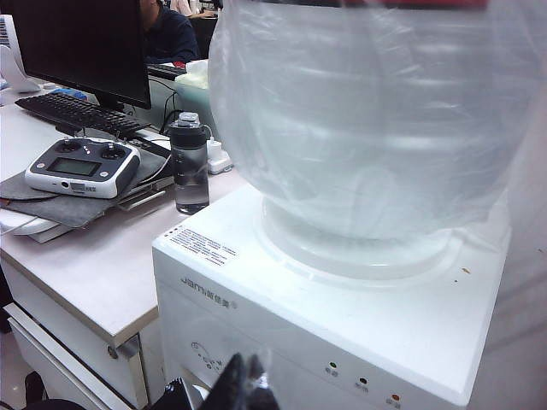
### How far into the scene is the desk near (x=102, y=273), counting from the camera in cm? A rough figure will do. Return JSON.
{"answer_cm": 64}

### Distance between the spot at (x=224, y=193) and the keyboard near (x=72, y=111) please
I need it in cm. A rough figure will do. Return JSON.
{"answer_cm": 54}

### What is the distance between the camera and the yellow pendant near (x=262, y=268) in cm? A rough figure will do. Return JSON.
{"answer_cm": null}

### Looking at this photo, what's the depth of the remote controller in cm? A rough figure will do. Return JSON.
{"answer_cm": 72}

### Do you see a smoky-grey bottle anywhere? Return JSON.
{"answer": true}

